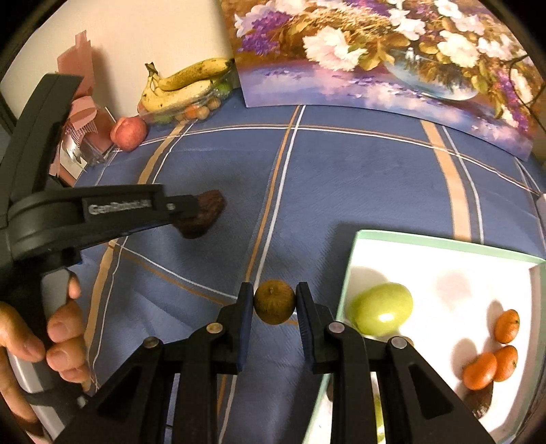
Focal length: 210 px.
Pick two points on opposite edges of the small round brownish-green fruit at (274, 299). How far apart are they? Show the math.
Physical size ≈ 2.7 cm
Endpoints: (274, 279), (274, 325)
Size in pixels = 325 - 279 = 46 px
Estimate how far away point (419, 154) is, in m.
0.20
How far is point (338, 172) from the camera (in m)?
0.21
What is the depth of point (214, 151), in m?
0.27
